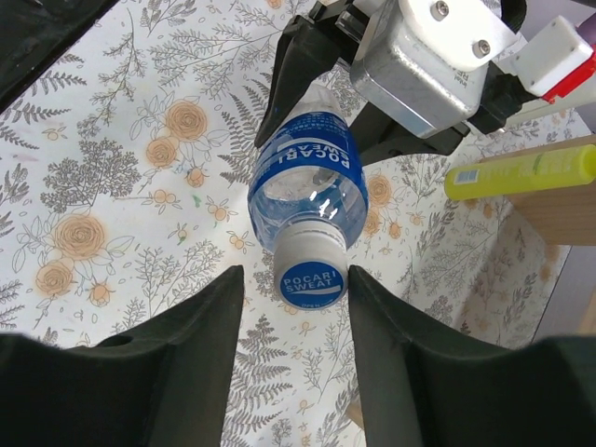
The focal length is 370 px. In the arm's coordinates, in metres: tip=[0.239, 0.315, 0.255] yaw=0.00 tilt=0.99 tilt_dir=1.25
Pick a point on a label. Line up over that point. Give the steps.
Label: at (311, 284)
Where the gripper would land: (294, 274)
Gap right in the image ≈ 0.001 m
Gap up in the image ≈ -0.003 m
Image right, in the arm's axes = (cos(yaw), sin(yaw)) = (cos(0.00), sin(0.00)) = (1.000, 0.000)
Image up, in the arm's axes = (-sin(yaw), cos(yaw)) = (0.000, 1.000)
Move = gap right · image right + gap up · image up = 0.001 · (1.000, 0.000) + (-0.003) · (0.000, 1.000) = (0.001, -0.003) m
Goal = tip + move = (0.239, 0.315) + (0.001, -0.003) = (0.240, 0.312) m
Length of the move = √(0.001² + (-0.003)²) = 0.003 m
Lined up before the move (within 0.02 m)? 0.003 < 0.02, so yes
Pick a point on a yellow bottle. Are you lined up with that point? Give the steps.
Yellow bottle: at (570, 167)
Where the gripper would land: (294, 274)
Gap right in the image ≈ 0.332 m
Gap up in the image ≈ 0.088 m
Image right, in the arm's axes = (cos(yaw), sin(yaw)) = (cos(0.00), sin(0.00)) = (1.000, 0.000)
Image up, in the arm's axes = (-sin(yaw), cos(yaw)) = (0.000, 1.000)
Move = gap right · image right + gap up · image up = 0.332 · (1.000, 0.000) + 0.088 · (0.000, 1.000) = (0.332, 0.088) m
Goal = tip + move = (0.239, 0.315) + (0.332, 0.088) = (0.571, 0.403) m
Length of the move = √(0.332² + 0.088²) = 0.343 m
Lined up (within 0.02 m)? 0.343 ≥ 0.02, so no
